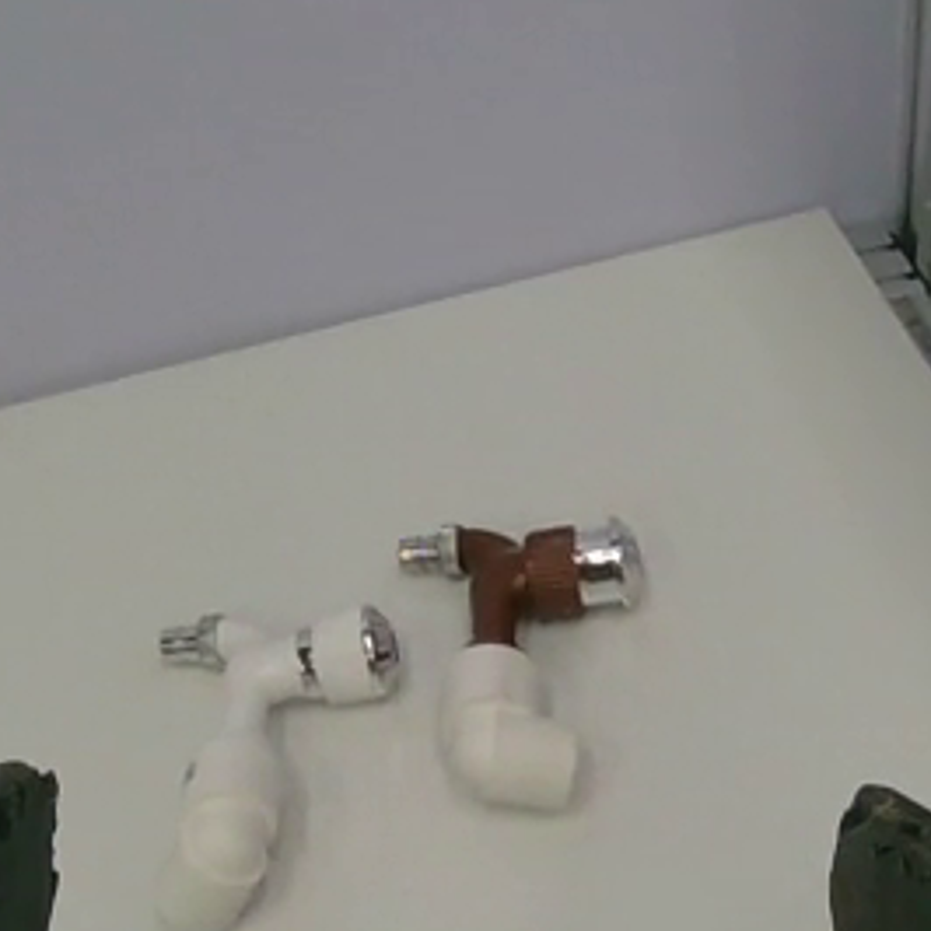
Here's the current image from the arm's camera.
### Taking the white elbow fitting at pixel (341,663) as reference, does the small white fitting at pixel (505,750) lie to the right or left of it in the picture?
right

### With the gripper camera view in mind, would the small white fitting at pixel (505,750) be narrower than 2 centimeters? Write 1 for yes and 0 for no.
0

